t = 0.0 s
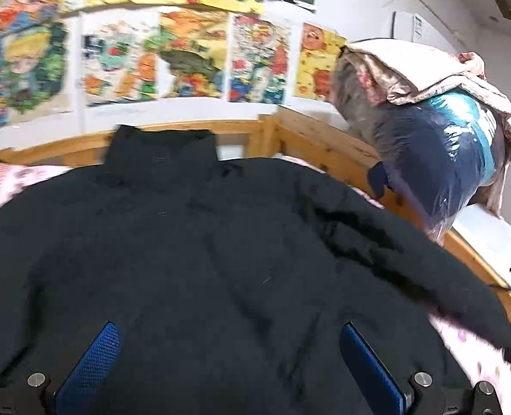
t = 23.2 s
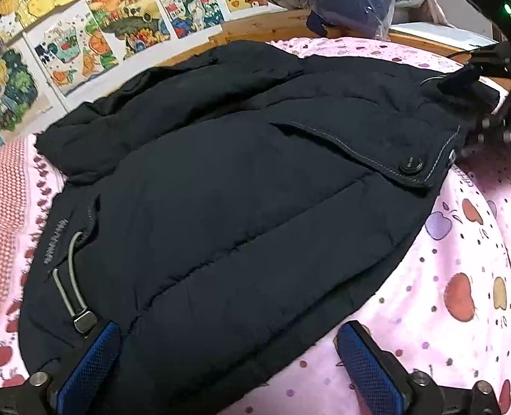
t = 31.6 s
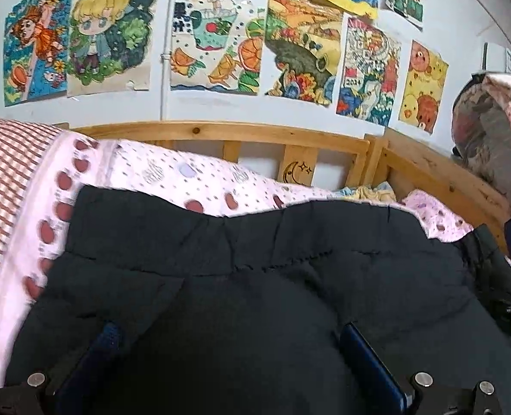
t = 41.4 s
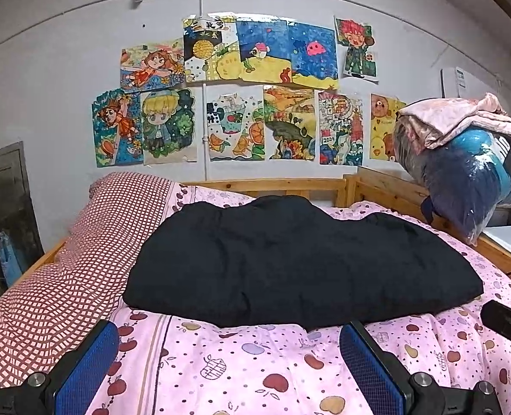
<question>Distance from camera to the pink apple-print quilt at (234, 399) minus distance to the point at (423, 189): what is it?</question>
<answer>about -69.5 centimeters</answer>
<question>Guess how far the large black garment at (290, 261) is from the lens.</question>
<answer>about 30.6 centimeters</answer>
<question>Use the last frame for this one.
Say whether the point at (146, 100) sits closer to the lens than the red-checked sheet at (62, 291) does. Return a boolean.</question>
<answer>false</answer>
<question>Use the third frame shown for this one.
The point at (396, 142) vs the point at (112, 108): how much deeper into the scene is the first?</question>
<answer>about 16.7 centimeters</answer>
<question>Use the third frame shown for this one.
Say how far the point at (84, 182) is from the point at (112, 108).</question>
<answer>about 57.6 centimeters</answer>
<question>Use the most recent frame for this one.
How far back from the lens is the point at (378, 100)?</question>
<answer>about 126.6 centimeters</answer>
